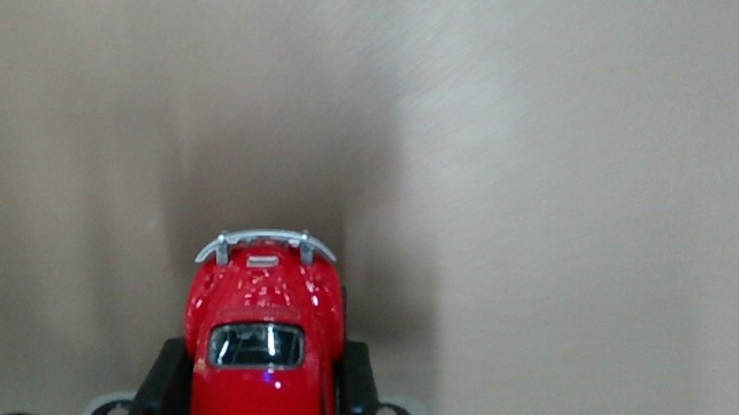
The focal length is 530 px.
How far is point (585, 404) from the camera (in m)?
0.181
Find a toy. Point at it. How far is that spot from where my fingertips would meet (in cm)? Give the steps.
Where the fingertips would meet: at (269, 373), depth ≈ 16.4 cm
Toy: at (263, 375), depth ≈ 13.0 cm
Ahead = object depth − fingertip depth = 13.0 − 16.4 = -3.4 cm
Right of the fingertips ≈ 0.1 cm
Down from the fingertips ≈ -1.2 cm
Total distance = √(ahead² + right² + down²) = √((-3.4)² + 0.1² + (-1.2)²) = 3.6 cm
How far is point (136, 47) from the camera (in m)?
0.173
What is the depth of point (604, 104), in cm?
16.9
